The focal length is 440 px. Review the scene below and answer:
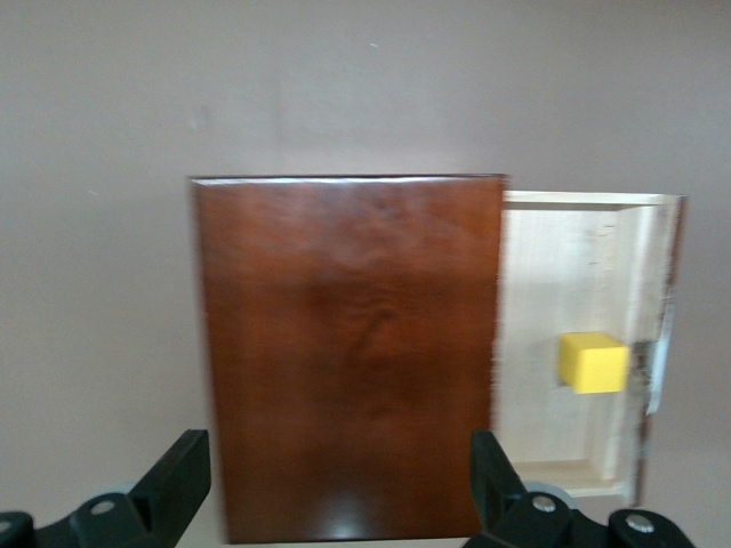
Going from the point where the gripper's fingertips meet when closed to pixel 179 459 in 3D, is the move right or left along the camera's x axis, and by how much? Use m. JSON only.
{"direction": "left", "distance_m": 0.045}

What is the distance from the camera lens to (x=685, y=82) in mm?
548

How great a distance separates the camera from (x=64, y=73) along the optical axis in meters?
0.53

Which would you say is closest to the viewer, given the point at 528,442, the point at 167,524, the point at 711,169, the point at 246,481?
the point at 167,524

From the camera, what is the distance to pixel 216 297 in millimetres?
372

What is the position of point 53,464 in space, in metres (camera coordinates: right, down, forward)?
(-0.450, 0.264, 0.625)

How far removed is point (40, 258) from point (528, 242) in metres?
0.60

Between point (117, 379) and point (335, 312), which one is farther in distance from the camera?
point (117, 379)

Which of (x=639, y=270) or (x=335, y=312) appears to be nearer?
(x=335, y=312)

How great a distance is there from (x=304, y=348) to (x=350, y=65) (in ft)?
1.16

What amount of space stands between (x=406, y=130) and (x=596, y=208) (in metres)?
0.24

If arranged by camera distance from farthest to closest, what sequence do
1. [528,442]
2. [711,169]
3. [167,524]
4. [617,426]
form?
[711,169]
[528,442]
[617,426]
[167,524]

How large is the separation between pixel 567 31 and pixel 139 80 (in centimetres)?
52.1

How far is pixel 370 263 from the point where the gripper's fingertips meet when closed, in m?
0.22

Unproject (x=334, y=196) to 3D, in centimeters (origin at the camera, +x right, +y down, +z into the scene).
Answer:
(-2.8, -6.6, 35.9)

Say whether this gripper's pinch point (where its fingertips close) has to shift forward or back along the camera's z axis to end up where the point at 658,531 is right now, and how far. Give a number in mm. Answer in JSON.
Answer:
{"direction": "back", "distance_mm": 72}

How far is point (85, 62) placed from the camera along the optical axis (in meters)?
0.53

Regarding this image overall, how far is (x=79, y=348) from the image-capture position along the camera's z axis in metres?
0.59

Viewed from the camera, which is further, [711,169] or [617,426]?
[711,169]

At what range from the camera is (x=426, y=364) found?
1.278 ft

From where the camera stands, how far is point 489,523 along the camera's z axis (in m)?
0.13

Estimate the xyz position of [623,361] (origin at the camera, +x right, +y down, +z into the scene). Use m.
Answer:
(0.256, 0.083, 0.442)

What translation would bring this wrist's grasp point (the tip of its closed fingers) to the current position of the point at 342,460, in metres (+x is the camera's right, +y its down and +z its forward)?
(-0.014, 0.105, 0.242)

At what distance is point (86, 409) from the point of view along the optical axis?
611mm

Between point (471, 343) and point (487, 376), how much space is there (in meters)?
0.04

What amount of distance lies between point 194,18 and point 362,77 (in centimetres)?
20.9

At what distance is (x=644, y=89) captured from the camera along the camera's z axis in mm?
549
